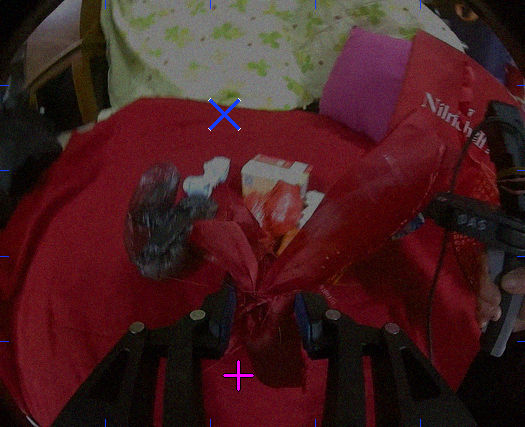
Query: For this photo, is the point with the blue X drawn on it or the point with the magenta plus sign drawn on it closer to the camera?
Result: the point with the magenta plus sign drawn on it
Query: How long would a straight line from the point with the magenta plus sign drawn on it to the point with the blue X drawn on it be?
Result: 57.9cm
